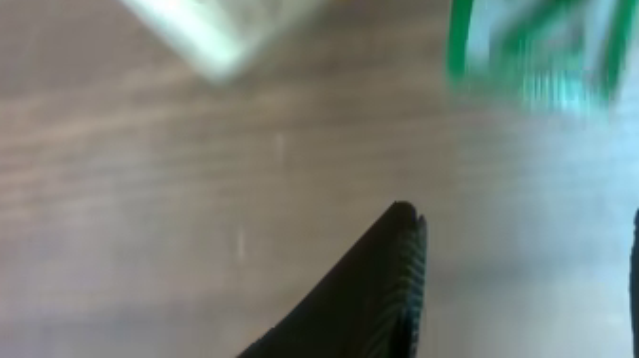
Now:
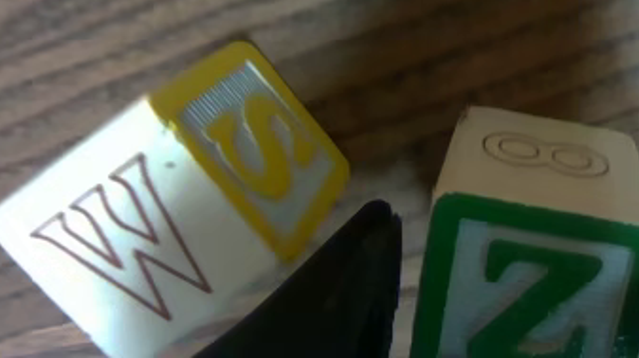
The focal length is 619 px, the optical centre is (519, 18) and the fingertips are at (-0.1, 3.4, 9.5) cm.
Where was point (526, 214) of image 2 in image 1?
out of view
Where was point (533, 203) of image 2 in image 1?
out of view
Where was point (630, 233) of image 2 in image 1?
out of view
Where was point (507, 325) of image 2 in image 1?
[522, 22]
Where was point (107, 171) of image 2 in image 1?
out of view
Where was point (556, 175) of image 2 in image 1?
out of view
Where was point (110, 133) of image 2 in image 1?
out of view
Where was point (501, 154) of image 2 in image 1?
out of view
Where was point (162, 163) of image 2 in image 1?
out of view
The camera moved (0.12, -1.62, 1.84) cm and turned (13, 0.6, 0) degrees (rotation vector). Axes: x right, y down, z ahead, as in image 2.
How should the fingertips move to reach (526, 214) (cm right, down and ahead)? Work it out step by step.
Same point in image 1: out of view, so can't triangulate
Depth ≈ 7.6 cm
Right of the camera = (x − centre x) × depth ÷ focal length = (526 − 519) × 7.6 ÷ 619 = 0.1 cm
Down from the camera = (y − centre y) × depth ÷ focal length = (214 − 18) × 7.6 ÷ 619 = 2.4 cm
Offset = (right, down, depth) − fingertips = (0.1, 2.4, 7.6) − (-0.1, 3.4, 9.5) = (0.2, -1.0, -1.9) cm
Between the fingers? maybe
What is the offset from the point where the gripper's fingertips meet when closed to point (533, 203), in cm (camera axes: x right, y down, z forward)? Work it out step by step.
Same point in image 1: out of view, so can't triangulate
Depth ≈ 7.7 cm
Right of the camera = (x − centre x) × depth ÷ focal length = (533 − 519) × 7.7 ÷ 619 = 0.2 cm
Down from the camera = (y − centre y) × depth ÷ focal length = (203 − 18) × 7.7 ÷ 619 = 2.3 cm
Offset = (right, down, depth) − fingertips = (0.2, 2.3, 7.7) − (-0.1, 3.4, 9.5) = (0.3, -1.1, -1.8) cm
Between the fingers? maybe
